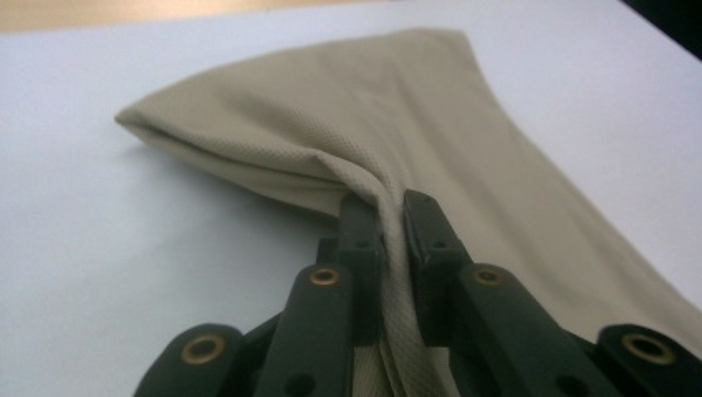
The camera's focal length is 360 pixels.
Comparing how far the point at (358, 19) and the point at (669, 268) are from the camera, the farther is the point at (358, 19).
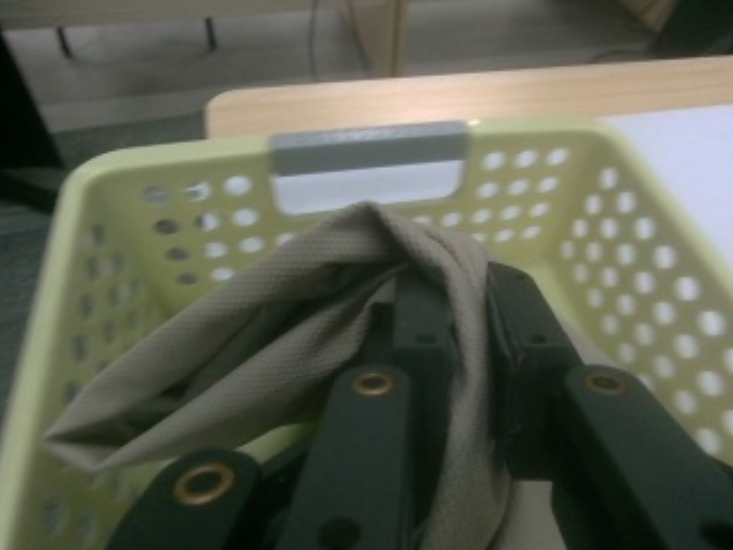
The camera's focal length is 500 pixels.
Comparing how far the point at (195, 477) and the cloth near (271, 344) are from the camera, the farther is the cloth near (271, 344).
